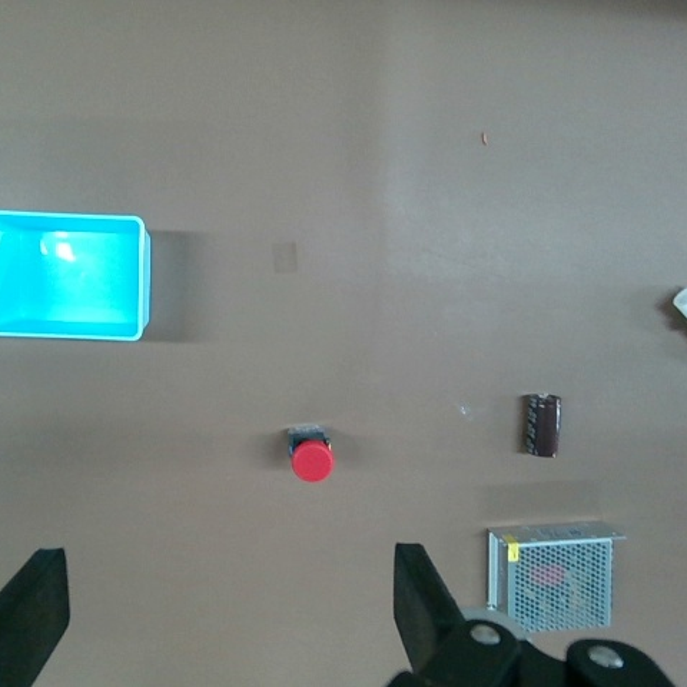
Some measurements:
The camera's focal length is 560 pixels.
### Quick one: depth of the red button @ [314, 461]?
0.516 meters.

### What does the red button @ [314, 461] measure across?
0.037 meters.

